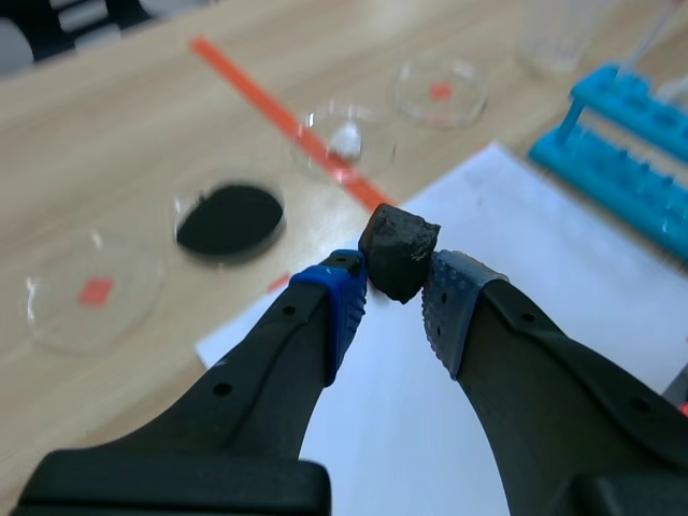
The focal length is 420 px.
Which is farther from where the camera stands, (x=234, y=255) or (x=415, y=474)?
(x=234, y=255)

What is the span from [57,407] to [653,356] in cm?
36.5

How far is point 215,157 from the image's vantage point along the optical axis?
14.14 inches

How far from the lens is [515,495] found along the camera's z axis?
0.10 metres

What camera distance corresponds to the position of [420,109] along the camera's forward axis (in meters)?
0.39

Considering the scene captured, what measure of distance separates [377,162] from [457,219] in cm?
8.5

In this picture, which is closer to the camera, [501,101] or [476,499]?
[476,499]

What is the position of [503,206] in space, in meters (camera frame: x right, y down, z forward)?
(0.122, -0.046, 0.329)

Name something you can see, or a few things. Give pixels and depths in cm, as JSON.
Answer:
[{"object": "dark mineral", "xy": [400, 253], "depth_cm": 13.3}]

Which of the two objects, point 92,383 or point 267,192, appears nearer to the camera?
point 92,383

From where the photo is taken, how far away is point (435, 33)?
18.24 inches

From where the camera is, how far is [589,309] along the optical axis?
0.28 m

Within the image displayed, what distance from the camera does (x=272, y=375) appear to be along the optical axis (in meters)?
0.08

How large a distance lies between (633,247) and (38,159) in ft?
1.59

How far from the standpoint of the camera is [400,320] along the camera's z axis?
0.28m

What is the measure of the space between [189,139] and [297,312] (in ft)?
1.06

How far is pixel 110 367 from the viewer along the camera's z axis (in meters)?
0.26

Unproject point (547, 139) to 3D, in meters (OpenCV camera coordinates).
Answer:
(0.166, -0.106, 0.350)
